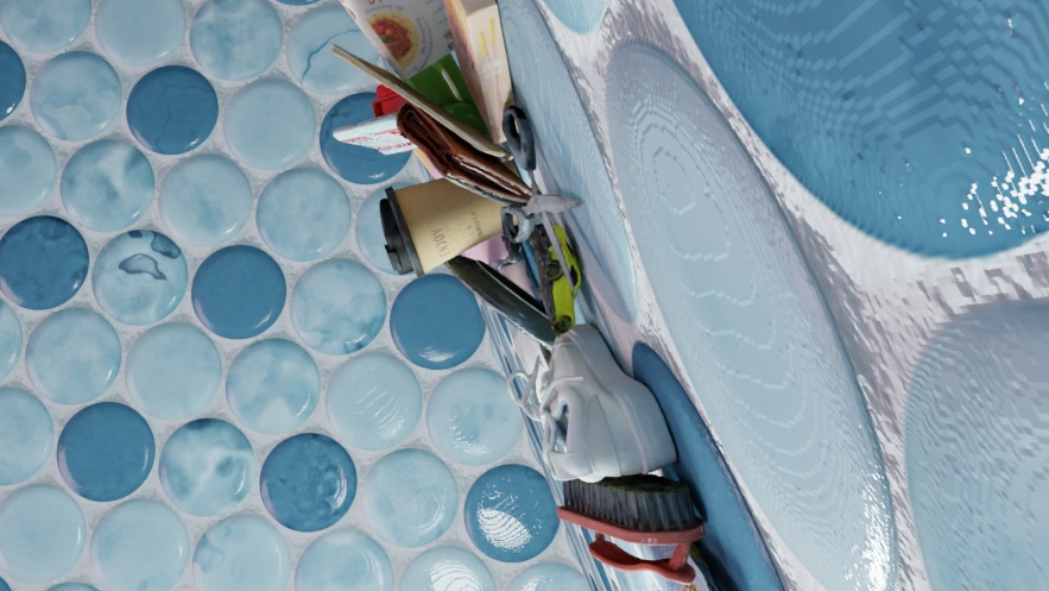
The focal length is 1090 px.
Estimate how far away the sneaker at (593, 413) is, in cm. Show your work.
Edges: (575, 325), (650, 474)
Real size across the line of sight ≈ 13.1 cm
Size in the image = sqrt((650 - 575)^2 + (474 - 325)^2) = 167 px
Distance from the camera = focal length * real size / size in the image = 1090 * 13.1 / 167 = 85.5 cm
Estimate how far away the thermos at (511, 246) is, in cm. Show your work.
Edges: (467, 154), (509, 315)
Real size across the line of sight ≈ 19.2 cm
Size in the image = sqrt((509 - 467)^2 + (315 - 154)^2) = 166 px
Distance from the camera = focal length * real size / size in the image = 1090 * 19.2 / 166 = 126.1 cm
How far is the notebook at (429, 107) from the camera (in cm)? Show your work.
Edges: (334, 45), (504, 157)
Real size across the line of sight ≈ 17.3 cm
Size in the image = sqrt((504 - 334)^2 + (157 - 45)^2) = 204 px
Distance from the camera = focal length * real size / size in the image = 1090 * 17.3 / 204 = 92.4 cm
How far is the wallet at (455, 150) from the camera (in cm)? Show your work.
Edges: (396, 123), (528, 201)
Real size across the line of sight ≈ 13.8 cm
Size in the image = sqrt((528 - 396)^2 + (201 - 123)^2) = 153 px
Distance from the camera = focal length * real size / size in the image = 1090 * 13.8 / 153 = 98.3 cm
